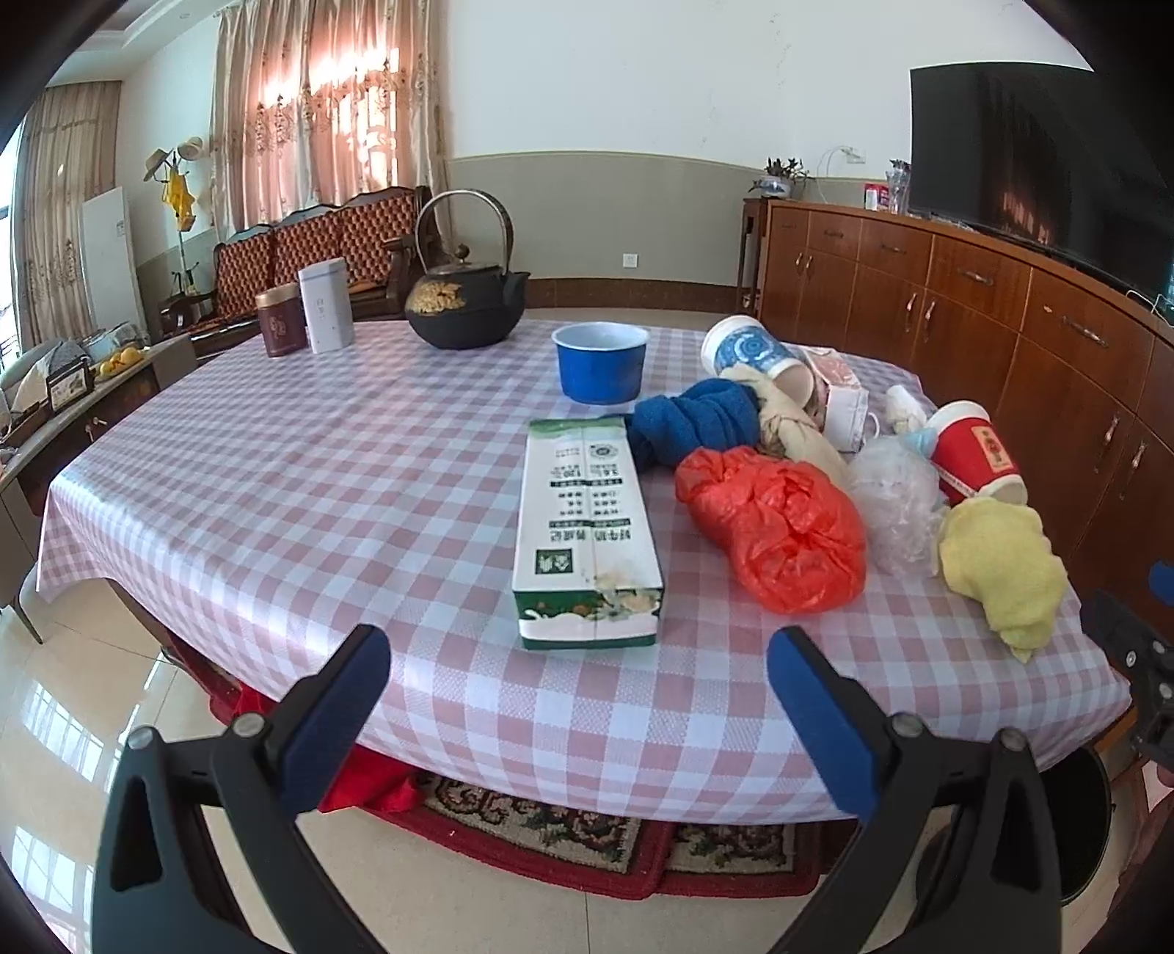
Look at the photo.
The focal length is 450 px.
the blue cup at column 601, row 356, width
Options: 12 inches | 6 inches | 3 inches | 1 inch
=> 3 inches
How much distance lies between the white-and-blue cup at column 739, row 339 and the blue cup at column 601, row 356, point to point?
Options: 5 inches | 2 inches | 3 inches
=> 5 inches
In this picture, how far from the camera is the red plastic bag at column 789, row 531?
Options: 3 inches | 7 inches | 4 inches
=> 7 inches
